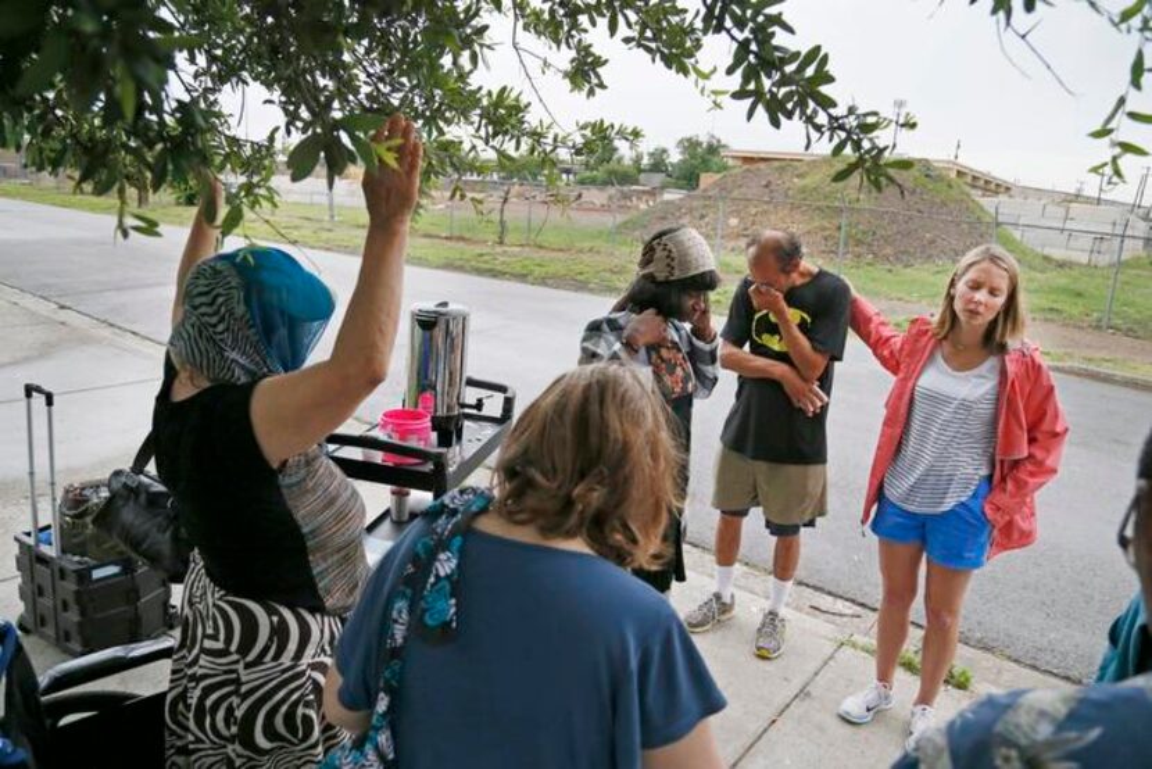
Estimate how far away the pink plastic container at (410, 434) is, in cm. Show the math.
Opposite edges: (404, 407), (404, 465)
Real span ≈ 19.4 cm
Span in pixels = 465 - 407 = 58 px
Focal length ≈ 870 px
Distance = focal length × real span / span in pixels = 870 × 19.4 / 58 = 291.0 cm
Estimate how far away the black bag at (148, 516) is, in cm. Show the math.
Opposite edges: (137, 453), (181, 582)
Real span ≈ 36.5 cm
Span in pixels = √((181 - 137)² + (582 - 453)²) = 136 px
Distance = focal length × real span / span in pixels = 870 × 36.5 / 136 = 233.5 cm
